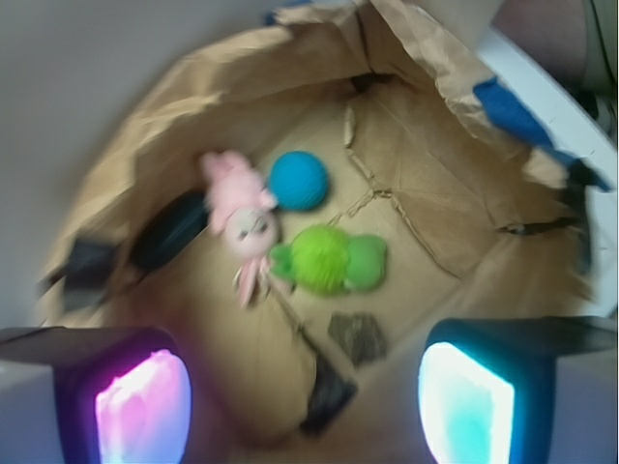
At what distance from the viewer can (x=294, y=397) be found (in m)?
0.218

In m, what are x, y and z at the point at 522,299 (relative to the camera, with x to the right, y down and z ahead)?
(0.121, 0.033, 0.162)

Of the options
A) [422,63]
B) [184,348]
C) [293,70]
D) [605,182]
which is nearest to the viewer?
[605,182]

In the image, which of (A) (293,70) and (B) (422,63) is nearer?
(B) (422,63)

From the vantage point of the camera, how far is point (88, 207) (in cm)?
15.4

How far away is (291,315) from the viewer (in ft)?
0.745

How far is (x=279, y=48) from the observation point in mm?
159

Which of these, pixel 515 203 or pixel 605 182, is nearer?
pixel 605 182

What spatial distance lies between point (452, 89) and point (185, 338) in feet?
0.755

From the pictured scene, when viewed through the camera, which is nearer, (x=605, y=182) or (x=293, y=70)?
(x=605, y=182)

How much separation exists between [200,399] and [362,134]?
0.751 ft

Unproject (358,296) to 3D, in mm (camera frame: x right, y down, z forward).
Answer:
(45, 42, 224)

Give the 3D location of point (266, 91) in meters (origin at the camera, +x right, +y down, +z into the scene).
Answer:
(-0.018, -0.095, 0.205)

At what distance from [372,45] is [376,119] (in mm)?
72

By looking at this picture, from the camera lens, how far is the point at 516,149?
0.450ft

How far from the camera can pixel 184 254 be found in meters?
0.244

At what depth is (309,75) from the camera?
19.5 centimetres

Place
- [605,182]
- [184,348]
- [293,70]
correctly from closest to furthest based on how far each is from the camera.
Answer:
[605,182] < [293,70] < [184,348]

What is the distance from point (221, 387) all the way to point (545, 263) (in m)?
0.215

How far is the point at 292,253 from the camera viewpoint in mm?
206

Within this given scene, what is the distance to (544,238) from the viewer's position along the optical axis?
0.161 meters

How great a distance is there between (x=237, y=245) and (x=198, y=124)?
3.19 inches

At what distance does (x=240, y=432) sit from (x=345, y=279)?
134 millimetres
